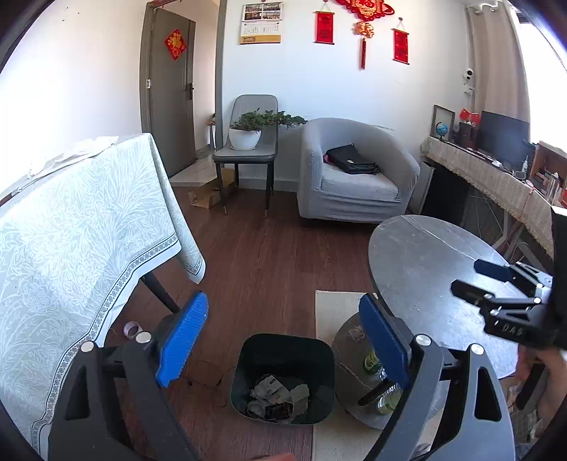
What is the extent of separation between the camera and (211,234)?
1303mm

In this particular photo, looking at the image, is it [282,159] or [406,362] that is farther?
[282,159]

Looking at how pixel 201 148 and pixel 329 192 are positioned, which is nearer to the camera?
pixel 329 192

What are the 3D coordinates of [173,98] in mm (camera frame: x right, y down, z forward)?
(-1205, -1512, 1848)

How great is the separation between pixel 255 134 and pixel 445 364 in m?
1.46

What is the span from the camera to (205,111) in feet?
8.30

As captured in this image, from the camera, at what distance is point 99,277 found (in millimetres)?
275

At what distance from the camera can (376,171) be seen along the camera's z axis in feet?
4.25

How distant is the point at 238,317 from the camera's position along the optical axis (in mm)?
836

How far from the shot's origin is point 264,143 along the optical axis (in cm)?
151.7

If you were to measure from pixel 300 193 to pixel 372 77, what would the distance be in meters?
1.13

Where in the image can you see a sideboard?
(496, 177)

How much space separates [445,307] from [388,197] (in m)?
1.01

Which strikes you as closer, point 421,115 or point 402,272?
point 402,272

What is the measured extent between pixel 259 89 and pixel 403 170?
1193 millimetres

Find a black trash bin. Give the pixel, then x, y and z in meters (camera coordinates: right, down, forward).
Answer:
(284,376), at (0.008, 0.474, 0.621)

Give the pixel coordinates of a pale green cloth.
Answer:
(71, 231)

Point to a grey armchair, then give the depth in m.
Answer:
(354, 177), 1.200 m

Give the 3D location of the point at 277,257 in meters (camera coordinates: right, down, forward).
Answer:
(-0.023, 0.120, 1.153)

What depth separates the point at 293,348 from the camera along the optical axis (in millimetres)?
516

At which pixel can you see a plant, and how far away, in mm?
[248, 142], 1334 mm

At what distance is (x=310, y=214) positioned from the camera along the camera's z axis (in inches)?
50.26
